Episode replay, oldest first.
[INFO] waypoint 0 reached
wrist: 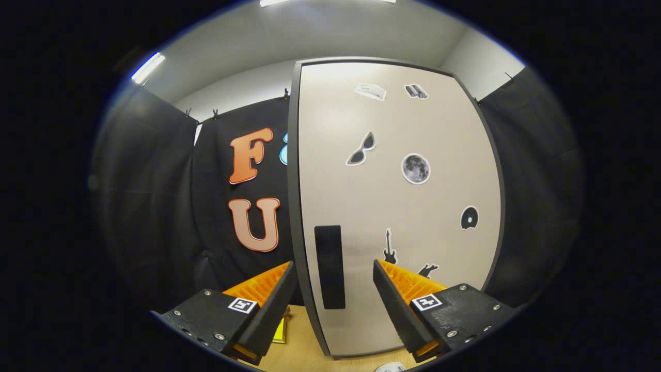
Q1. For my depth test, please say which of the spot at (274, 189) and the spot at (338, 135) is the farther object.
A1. spot at (274, 189)

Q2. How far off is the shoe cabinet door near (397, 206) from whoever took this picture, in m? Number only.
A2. 0.229

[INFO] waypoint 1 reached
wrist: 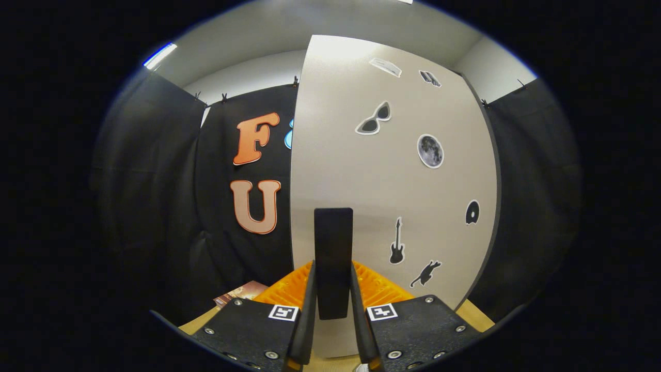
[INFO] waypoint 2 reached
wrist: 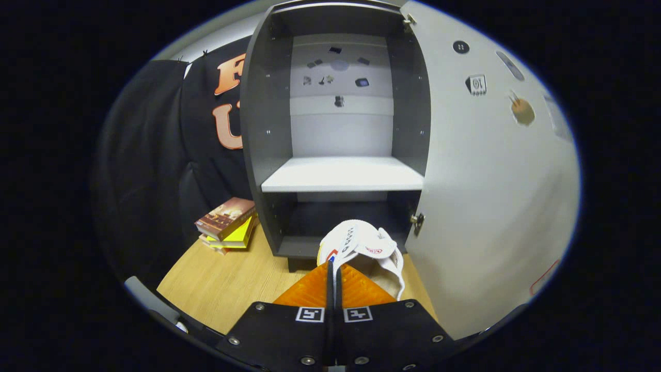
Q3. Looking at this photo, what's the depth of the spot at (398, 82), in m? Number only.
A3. 0.387

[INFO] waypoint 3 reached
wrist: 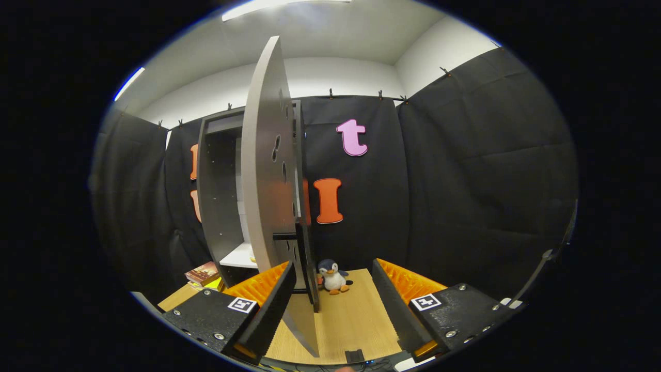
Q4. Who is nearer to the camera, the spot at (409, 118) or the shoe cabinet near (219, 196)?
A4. shoe cabinet near (219, 196)

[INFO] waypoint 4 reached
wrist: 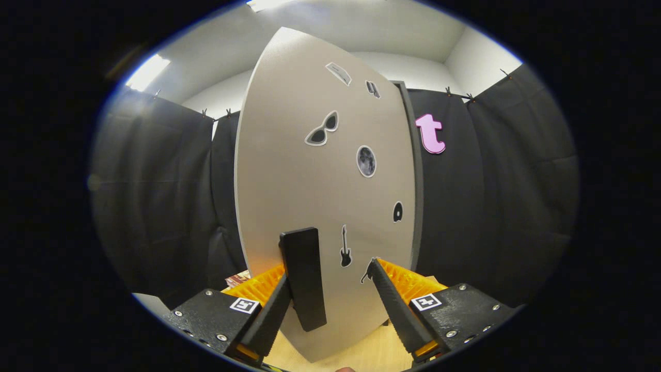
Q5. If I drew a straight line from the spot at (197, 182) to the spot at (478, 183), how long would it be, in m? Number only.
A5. 1.794

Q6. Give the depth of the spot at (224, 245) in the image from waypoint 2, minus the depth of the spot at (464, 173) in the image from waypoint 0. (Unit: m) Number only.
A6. 0.251

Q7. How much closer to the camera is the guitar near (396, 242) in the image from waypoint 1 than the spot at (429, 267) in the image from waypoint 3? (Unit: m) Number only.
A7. 0.646

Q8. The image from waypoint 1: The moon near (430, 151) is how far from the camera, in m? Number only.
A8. 0.206

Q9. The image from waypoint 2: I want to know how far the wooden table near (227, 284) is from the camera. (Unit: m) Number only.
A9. 0.360

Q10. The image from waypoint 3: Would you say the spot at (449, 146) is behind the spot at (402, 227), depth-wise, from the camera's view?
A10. Nope.

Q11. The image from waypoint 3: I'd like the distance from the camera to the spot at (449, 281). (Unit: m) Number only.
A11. 0.664

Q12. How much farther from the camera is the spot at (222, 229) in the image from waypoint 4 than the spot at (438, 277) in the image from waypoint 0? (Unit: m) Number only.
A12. 0.752

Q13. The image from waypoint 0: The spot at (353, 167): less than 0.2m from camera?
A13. Nope.

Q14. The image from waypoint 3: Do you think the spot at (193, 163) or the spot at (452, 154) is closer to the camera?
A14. spot at (452, 154)

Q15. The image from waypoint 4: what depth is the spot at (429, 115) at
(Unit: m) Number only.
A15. 0.816

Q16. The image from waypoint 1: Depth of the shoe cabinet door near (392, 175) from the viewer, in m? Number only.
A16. 0.198

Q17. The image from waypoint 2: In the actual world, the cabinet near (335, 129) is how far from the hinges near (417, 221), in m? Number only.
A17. 0.407

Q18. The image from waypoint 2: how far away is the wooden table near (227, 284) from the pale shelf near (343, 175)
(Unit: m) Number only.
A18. 0.497

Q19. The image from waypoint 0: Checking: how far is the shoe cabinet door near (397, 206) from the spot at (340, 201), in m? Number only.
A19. 0.083

